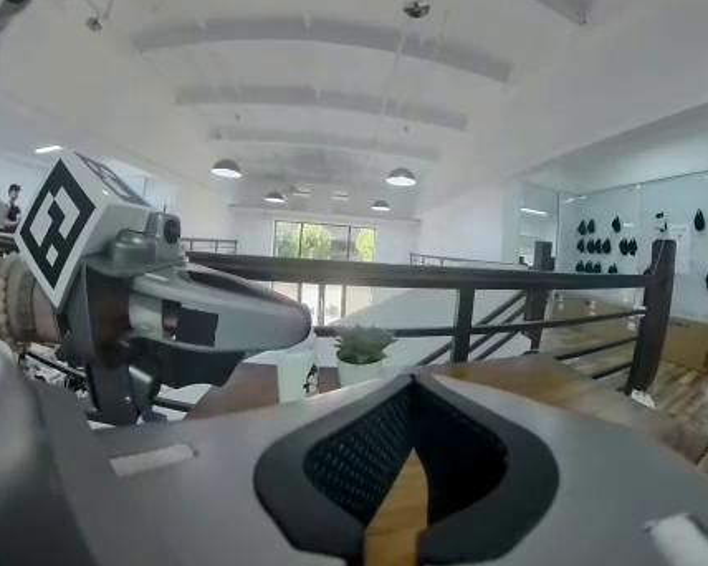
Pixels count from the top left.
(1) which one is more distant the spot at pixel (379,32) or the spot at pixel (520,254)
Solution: the spot at pixel (520,254)
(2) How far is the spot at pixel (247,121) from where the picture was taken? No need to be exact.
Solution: 14ft
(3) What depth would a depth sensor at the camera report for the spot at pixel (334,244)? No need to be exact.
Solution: 21ft
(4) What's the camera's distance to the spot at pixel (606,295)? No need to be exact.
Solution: 8ft
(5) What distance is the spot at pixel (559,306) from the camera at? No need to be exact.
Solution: 10ft
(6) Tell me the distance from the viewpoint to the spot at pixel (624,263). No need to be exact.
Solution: 7ft
